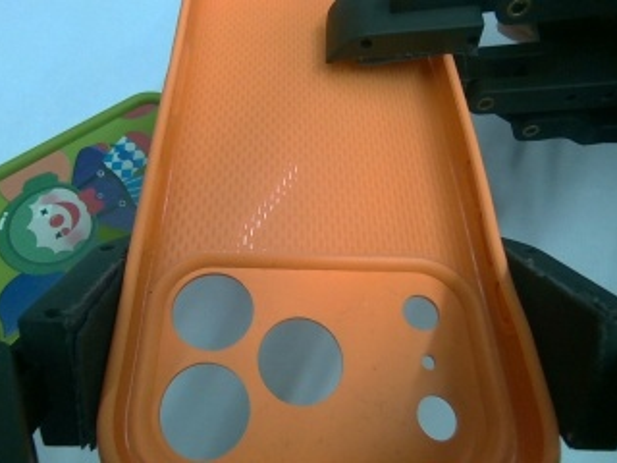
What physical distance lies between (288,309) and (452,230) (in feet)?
0.130

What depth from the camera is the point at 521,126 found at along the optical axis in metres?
0.142

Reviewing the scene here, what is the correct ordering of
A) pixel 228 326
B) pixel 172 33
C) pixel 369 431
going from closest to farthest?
1. pixel 369 431
2. pixel 228 326
3. pixel 172 33

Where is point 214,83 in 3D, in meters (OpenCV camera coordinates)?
(-0.024, -0.037, 0.104)

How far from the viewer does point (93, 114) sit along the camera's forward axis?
0.652ft

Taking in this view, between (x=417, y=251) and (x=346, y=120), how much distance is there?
0.037 metres

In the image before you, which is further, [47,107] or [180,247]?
[47,107]

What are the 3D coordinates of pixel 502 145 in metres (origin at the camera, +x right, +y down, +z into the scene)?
(0.101, -0.045, 0.229)

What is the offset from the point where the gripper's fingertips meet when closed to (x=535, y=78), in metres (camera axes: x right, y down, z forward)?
(0.068, -0.054, 0.018)

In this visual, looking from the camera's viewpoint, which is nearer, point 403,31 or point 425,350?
point 425,350

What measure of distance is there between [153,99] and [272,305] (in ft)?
0.497

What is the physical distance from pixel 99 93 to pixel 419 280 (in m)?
0.192

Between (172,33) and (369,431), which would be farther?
(172,33)

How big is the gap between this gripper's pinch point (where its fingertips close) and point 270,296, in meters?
0.035

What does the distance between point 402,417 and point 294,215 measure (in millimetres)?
43

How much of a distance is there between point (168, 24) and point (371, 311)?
0.218m

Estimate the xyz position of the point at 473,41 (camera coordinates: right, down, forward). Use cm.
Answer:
(4.5, -5.2, 11.7)

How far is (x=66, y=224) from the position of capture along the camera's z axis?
164 mm

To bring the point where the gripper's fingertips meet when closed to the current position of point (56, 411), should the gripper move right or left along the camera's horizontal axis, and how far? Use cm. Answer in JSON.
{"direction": "left", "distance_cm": 3.7}

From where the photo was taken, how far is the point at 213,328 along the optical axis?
0.551 ft

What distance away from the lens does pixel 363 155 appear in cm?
9.9

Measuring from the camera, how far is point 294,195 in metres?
0.090

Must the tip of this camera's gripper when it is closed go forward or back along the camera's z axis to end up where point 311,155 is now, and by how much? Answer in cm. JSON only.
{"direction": "back", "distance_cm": 1.8}

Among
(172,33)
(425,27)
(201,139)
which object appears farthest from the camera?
(172,33)

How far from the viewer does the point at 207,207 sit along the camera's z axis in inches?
3.40

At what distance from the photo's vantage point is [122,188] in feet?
0.569

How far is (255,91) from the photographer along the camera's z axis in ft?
0.340
